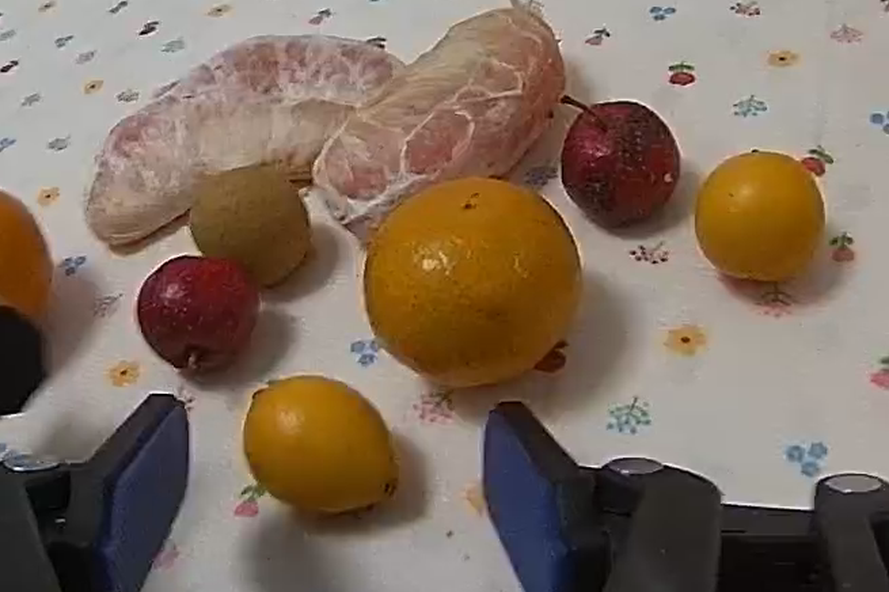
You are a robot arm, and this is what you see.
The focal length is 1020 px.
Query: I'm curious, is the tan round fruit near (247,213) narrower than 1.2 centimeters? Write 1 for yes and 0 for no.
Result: 0
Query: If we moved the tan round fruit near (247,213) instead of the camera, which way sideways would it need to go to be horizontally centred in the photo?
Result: right
